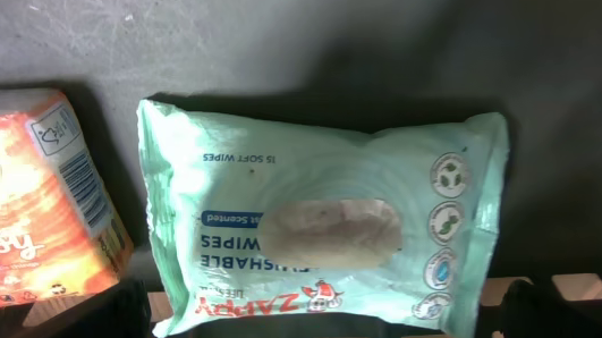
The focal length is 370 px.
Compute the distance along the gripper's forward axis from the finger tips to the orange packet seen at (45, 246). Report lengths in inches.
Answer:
1.0 in.
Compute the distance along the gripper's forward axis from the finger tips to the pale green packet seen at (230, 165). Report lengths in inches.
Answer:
1.1 in.
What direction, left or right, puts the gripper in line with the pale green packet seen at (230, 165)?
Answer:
Left.
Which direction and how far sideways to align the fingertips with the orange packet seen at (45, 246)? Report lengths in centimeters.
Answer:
Left by 9.1 cm.
